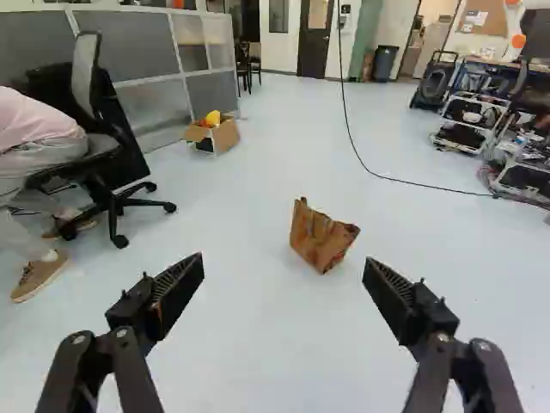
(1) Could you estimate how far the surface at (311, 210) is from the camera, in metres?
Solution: 1.053
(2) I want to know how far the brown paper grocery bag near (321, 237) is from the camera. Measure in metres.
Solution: 1.053
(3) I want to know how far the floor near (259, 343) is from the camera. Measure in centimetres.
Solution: 85.9
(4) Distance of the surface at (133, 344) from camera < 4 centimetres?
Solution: no
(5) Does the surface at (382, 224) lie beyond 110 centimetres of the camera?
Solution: yes
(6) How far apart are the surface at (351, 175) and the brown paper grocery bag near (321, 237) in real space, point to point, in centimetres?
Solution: 110.0
